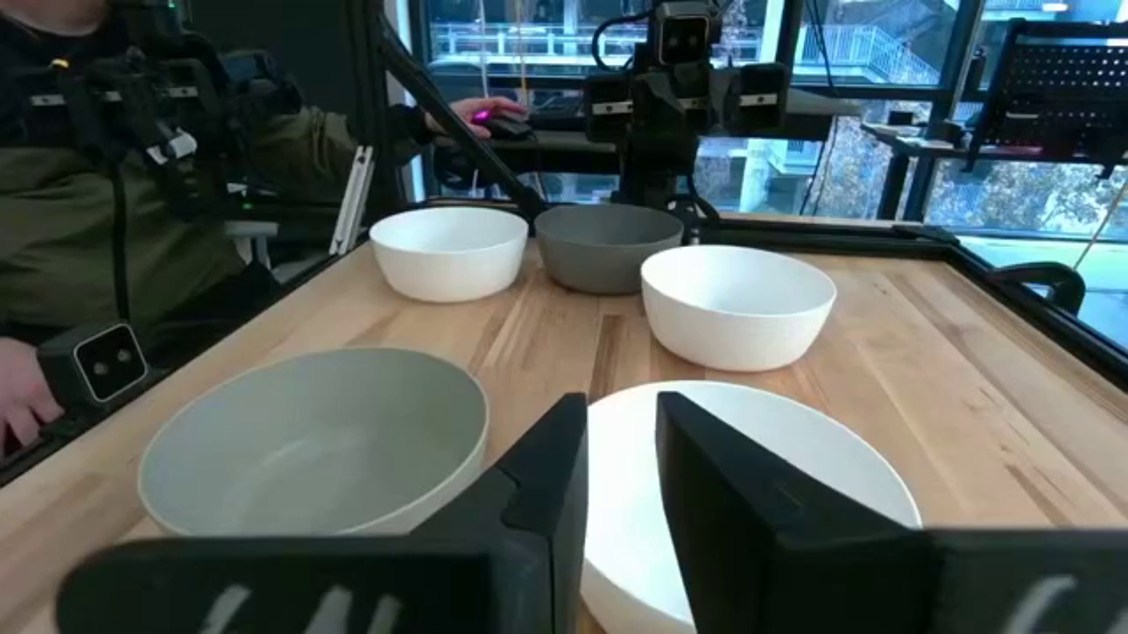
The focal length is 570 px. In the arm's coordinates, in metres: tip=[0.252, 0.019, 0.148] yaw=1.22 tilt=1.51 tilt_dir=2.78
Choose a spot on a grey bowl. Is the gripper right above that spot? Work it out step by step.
Grey bowl: at (601, 261)
Going straight down, the gripper lands: below the image
Gap right in the image ≈ 0.022 m
Gap up in the image ≈ 0.435 m
Image right, in the arm's axes = (cos(yaw), sin(yaw)) = (cos(1.22), sin(1.22)) = (0.344, 0.939)
Image up, in the arm's axes = (-sin(yaw), cos(yaw)) = (-0.939, 0.344)
Move = gap right × image right + gap up × image up = 0.022 × (0.344, 0.939) + 0.435 × (-0.939, 0.344) = (-0.401, 0.170) m
Target = tip + move = (0.252, 0.019) + (-0.401, 0.170) = (-0.149, 0.189) m
Length of the move = √((-0.401)² + 0.170²) = 0.436 m
Lined up (within 0.02 m)? 0.436 ≥ 0.02, so no
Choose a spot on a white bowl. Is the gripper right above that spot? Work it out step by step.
White bowl: at (737, 300)
Going straight down, the gripper lands: below the image
Gap right in the image ≈ 0.147 m
Gap up in the image ≈ 0.401 m
Image right, in the arm's axes = (cos(yaw), sin(yaw)) = (cos(1.22), sin(1.22)) = (0.344, 0.939)
Image up, in the arm's axes = (-sin(yaw), cos(yaw)) = (-0.939, 0.344)
Move = gap right × image right + gap up × image up = 0.147 × (0.344, 0.939) + 0.401 × (-0.939, 0.344) = (-0.326, 0.276) m
Target = tip + move = (0.252, 0.019) + (-0.326, 0.276) = (-0.074, 0.295) m
Length of the move = √((-0.326)² + 0.276²) = 0.427 m
Lined up (within 0.02 m)? 0.427 ≥ 0.02, so no
